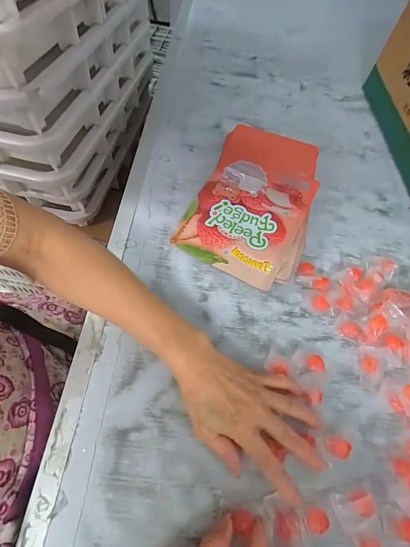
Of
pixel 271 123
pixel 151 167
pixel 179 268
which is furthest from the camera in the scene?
pixel 271 123

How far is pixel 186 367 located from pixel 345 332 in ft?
0.714

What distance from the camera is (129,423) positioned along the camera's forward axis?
0.326 metres

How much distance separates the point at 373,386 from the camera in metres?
0.363

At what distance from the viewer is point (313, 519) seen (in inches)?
11.33

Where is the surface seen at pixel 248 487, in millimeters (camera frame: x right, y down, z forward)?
(44, 220, 304)

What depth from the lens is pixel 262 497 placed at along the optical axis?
299 millimetres

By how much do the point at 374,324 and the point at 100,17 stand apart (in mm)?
618

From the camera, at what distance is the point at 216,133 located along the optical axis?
583 millimetres

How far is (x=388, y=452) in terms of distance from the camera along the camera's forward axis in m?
0.332

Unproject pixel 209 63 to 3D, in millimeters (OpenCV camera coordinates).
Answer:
(10, -500, 705)

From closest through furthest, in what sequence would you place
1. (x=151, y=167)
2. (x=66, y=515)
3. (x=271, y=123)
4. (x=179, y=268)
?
(x=66, y=515) → (x=179, y=268) → (x=151, y=167) → (x=271, y=123)

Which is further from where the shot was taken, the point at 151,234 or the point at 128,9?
the point at 128,9

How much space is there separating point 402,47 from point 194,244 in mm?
536

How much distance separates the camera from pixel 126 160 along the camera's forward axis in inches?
30.61

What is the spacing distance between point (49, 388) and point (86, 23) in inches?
21.49

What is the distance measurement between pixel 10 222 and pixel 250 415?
28.8 centimetres

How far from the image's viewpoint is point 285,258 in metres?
0.408

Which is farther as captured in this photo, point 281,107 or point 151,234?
point 281,107

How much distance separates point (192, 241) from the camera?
0.424 m

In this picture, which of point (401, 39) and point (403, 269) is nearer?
point (403, 269)

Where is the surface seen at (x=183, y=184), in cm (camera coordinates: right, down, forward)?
(-3.7, -15.1, 50.4)

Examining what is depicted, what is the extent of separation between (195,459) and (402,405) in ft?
0.805
